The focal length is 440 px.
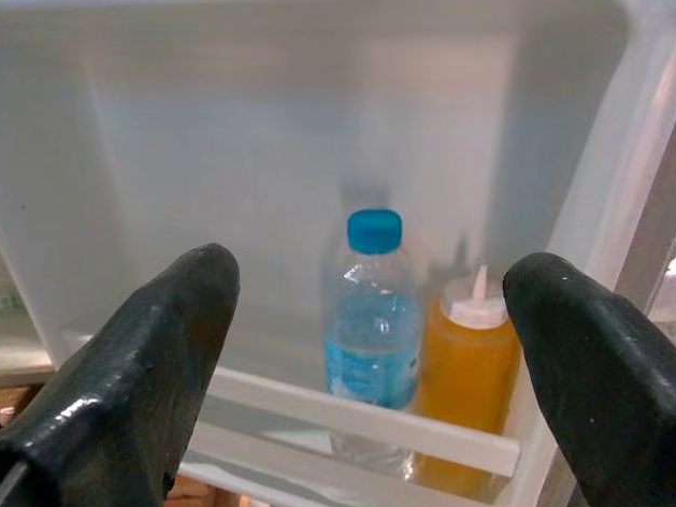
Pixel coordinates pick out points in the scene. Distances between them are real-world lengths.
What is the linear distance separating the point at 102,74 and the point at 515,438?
1.193 feet

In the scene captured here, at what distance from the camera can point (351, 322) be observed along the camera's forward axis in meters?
0.266

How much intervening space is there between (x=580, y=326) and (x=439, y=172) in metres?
0.208

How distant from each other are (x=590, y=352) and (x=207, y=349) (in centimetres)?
6.7

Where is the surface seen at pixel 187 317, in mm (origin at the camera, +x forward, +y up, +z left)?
(74, -11, 25)

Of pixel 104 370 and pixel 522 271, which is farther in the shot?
pixel 522 271

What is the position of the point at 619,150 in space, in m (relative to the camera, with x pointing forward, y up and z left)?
(0.148, 0.035, -0.096)

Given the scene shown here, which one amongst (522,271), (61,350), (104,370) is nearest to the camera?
(104,370)

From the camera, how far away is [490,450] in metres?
0.228

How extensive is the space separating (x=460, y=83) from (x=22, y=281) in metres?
0.330

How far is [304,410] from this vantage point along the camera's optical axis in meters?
0.269

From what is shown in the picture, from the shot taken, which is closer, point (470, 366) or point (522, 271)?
point (522, 271)

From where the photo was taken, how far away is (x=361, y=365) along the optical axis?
26.6 cm

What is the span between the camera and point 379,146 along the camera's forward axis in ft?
0.904

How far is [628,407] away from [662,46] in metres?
0.118

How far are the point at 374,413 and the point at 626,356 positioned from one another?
7.92 inches

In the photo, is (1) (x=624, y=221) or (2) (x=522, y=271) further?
(1) (x=624, y=221)

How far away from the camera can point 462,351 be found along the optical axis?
24.2 cm

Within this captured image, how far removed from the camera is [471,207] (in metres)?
0.275

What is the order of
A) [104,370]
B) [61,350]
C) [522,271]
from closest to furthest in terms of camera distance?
[104,370]
[522,271]
[61,350]

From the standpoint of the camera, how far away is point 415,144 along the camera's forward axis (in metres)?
0.268

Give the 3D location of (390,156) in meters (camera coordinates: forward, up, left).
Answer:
(0.276, 0.062, -0.033)

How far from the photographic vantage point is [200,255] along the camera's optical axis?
0.095 metres
